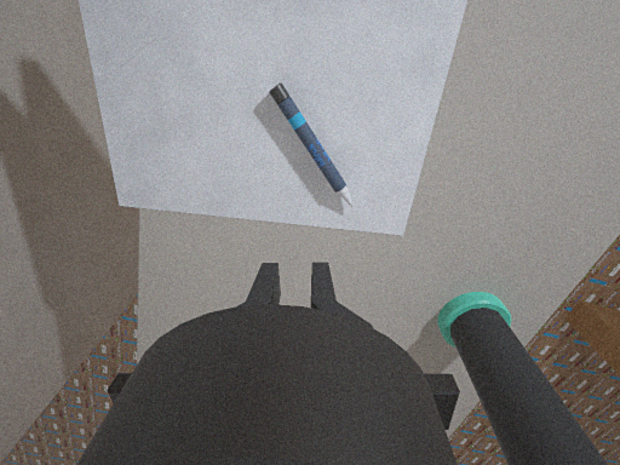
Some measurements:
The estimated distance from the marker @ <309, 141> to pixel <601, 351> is one hundred fifty-four centimetres.
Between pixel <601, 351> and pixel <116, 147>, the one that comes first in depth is pixel <116, 147>.
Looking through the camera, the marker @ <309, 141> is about thirty-two centimetres away.
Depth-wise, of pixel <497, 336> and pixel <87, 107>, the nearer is pixel <497, 336>.
